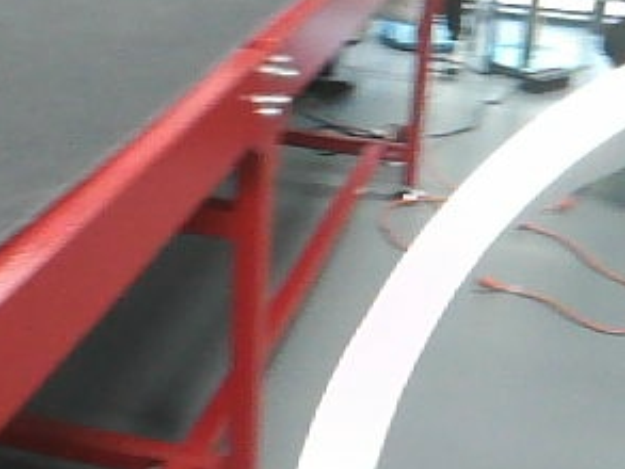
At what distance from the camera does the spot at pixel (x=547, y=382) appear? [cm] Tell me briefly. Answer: That's 243.1cm.
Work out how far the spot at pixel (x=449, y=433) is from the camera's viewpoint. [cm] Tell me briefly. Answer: Around 228.0cm.
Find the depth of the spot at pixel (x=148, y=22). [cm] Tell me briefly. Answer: Roughly 102.2cm from the viewpoint.
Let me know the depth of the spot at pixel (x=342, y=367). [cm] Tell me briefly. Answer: The spot at pixel (x=342, y=367) sits about 11.1cm away.
